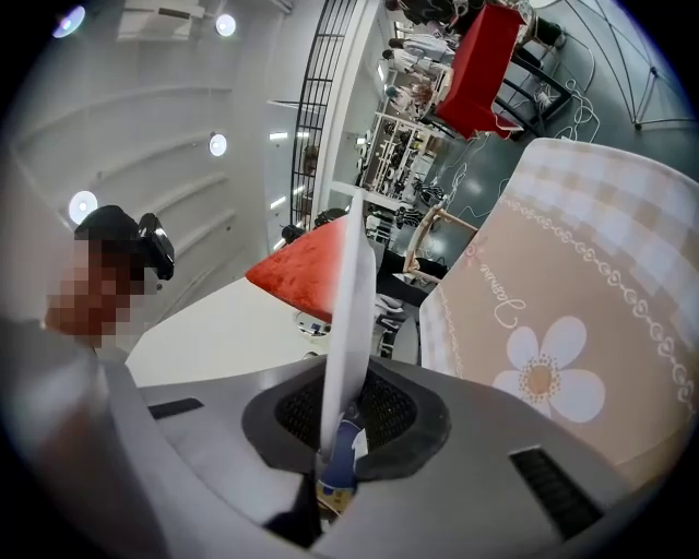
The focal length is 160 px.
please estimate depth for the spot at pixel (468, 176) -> 160 centimetres
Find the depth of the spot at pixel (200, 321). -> 200 centimetres
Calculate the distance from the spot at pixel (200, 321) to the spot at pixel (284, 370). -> 306 centimetres
